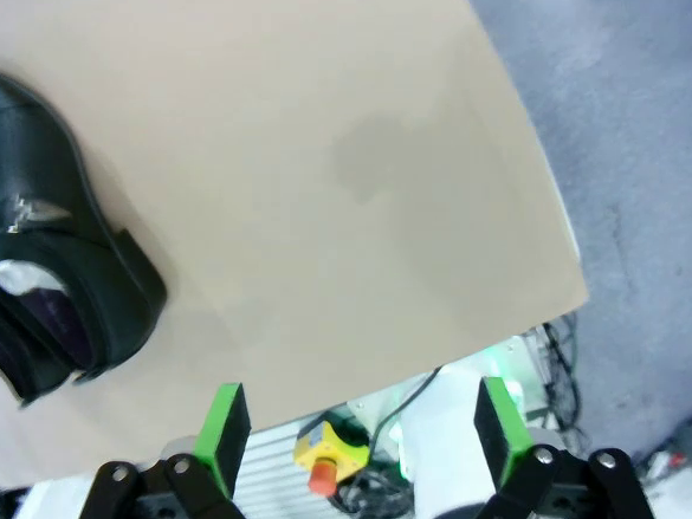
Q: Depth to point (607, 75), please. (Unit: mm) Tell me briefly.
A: It's about 963 mm away.
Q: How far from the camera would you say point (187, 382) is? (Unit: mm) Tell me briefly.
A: Maybe 377 mm.
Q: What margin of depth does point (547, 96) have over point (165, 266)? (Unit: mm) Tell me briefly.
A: The gap is 706 mm.
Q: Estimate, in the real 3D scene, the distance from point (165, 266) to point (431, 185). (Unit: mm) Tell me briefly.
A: The distance is about 207 mm.
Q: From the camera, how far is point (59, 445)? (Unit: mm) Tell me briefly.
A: Looks like 477 mm.
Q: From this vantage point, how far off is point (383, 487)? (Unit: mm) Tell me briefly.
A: The camera is 634 mm from point (383, 487).
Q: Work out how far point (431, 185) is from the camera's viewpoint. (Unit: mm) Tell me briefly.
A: 271 mm, roughly.
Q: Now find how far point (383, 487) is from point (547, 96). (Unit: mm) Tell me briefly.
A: About 1024 mm, straight-line.
